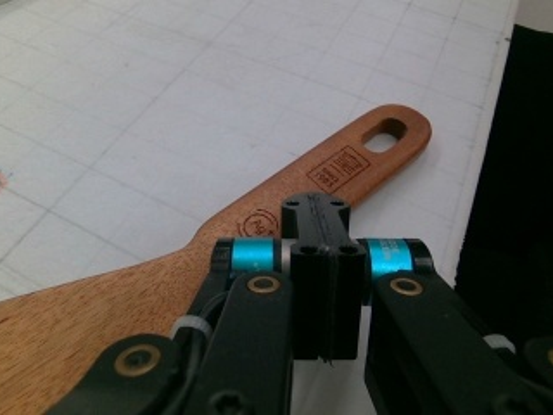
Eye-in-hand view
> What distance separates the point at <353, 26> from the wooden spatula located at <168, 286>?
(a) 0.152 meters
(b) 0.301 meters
(a)
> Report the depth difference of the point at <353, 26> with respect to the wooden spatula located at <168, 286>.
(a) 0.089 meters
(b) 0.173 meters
(a)
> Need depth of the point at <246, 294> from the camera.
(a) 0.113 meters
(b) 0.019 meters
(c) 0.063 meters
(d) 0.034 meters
(c)
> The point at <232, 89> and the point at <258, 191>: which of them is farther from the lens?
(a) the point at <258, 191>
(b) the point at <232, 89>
(b)
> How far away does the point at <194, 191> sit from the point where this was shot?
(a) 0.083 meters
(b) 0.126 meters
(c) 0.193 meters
(b)
